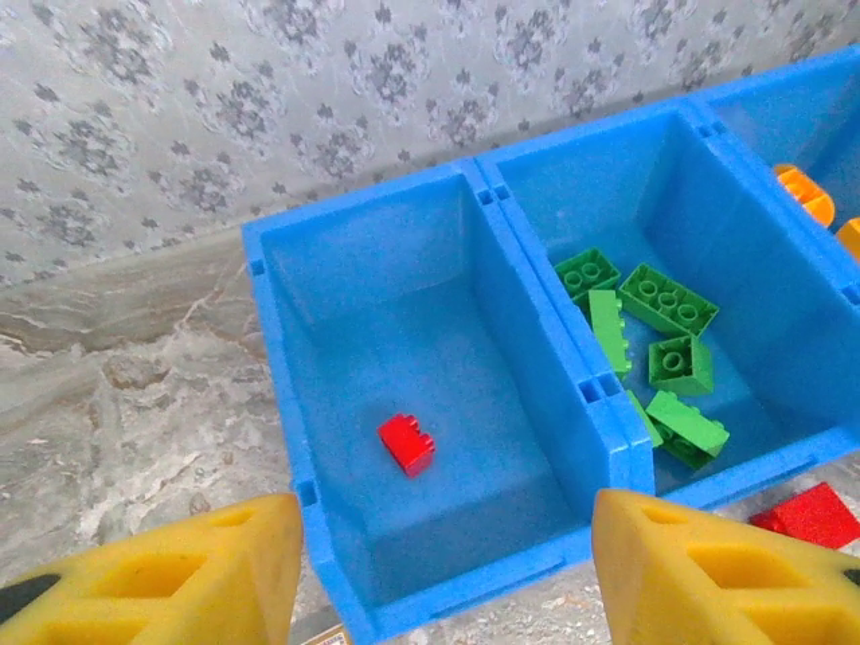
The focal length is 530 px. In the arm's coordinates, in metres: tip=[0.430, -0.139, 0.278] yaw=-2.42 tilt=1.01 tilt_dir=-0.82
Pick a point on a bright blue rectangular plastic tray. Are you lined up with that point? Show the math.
Bright blue rectangular plastic tray: pixel (410, 296)
Spot straight below the gripper: (464, 608)
Error right in the picture ≈ -0.037 m
Error up in the picture ≈ 0.221 m
Picture right, in the arm's axes = (cos(yaw), sin(yaw)) = (cos(-2.42), sin(-2.42)) = (-0.751, -0.661)
Picture up, in the arm's axes = (-sin(yaw), cos(yaw)) = (0.661, -0.751)
Move = error right × picture right + error up × picture up = -0.037 × (-0.751, -0.661) + 0.221 × (0.661, -0.751) = (0.174, -0.142) m
New position = tip + move = (0.430, -0.139) + (0.174, -0.142) = (0.604, -0.281) m
Distance to move = √(0.174² + (-0.142)²) = 0.225 m
Lined up (within 0.02 m)? 0.225 ≥ 0.02, so no
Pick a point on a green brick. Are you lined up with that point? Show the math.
Green brick: pixel (679, 362)
Spot straight below the gripper: (464, 608)
Error right in the picture ≈ 0.151 m
Error up in the picture ≈ 0.151 m
Picture right, in the arm's axes = (cos(yaw), sin(yaw)) = (cos(-2.42), sin(-2.42)) = (-0.751, -0.661)
Picture up, in the arm's axes = (-sin(yaw), cos(yaw)) = (0.661, -0.751)
Move = error right × picture right + error up × picture up = 0.151 × (-0.751, -0.661) + 0.151 × (0.661, -0.751) = (-0.014, -0.213) m
New position = tip + move = (0.430, -0.139) + (-0.014, -0.213) = (0.416, -0.352) m
Distance to move = √((-0.014)² + (-0.213)²) = 0.213 m
Lined up (within 0.02 m)? 0.213 ≥ 0.02, so no
